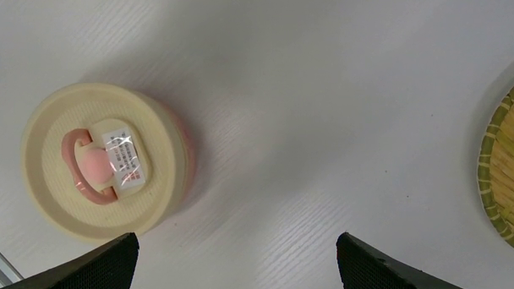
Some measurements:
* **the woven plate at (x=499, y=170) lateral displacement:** Right: 20.6cm
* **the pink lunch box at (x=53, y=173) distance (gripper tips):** 16.5cm
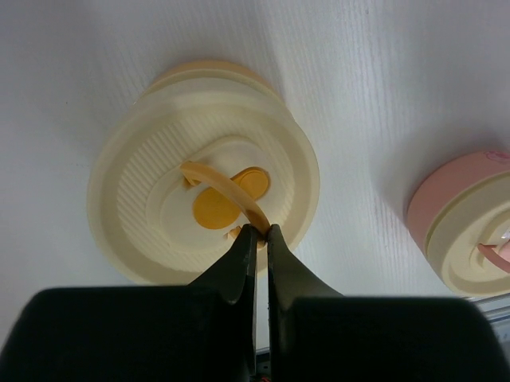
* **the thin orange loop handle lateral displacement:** Left: 1.6cm
